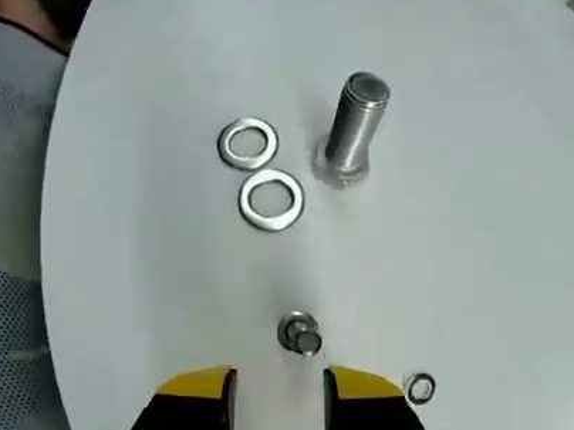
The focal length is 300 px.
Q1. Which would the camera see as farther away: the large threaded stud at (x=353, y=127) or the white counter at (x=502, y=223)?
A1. The white counter.

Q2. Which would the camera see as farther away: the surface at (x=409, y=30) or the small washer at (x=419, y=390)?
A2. The surface at (x=409, y=30).

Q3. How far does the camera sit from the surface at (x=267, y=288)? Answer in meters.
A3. Looks like 0.149 meters.

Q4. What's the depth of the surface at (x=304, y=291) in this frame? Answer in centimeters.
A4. 15.0 centimeters.

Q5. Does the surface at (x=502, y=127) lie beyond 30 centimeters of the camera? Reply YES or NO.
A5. NO.

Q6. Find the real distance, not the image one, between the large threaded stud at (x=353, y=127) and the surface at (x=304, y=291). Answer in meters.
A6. It comes to 0.083 meters.

